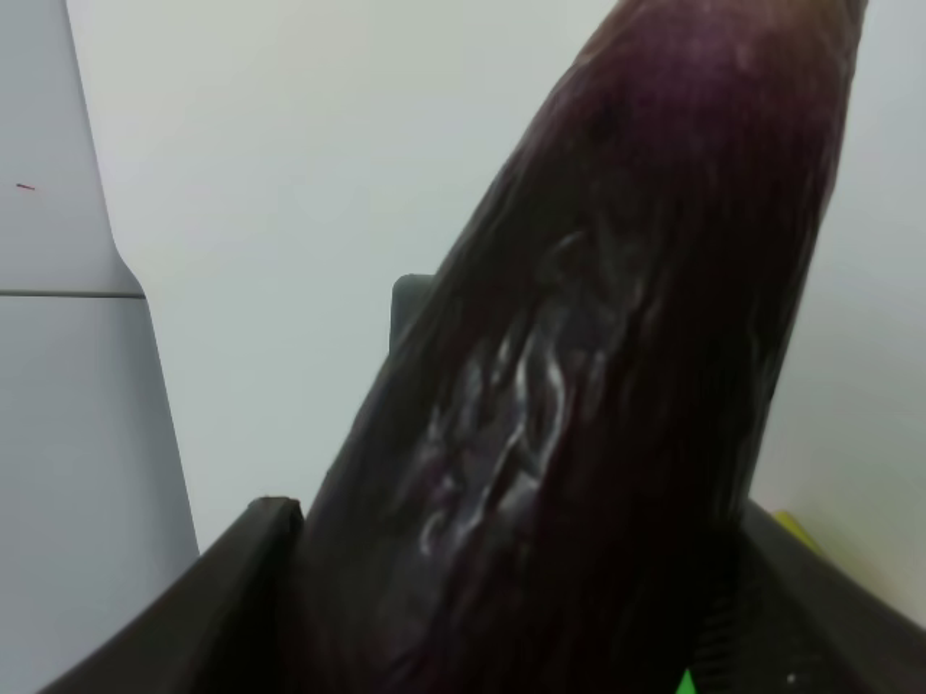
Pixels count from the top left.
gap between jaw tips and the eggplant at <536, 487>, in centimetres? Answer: The gap between the jaw tips and the eggplant at <536, 487> is about 4.2 cm.
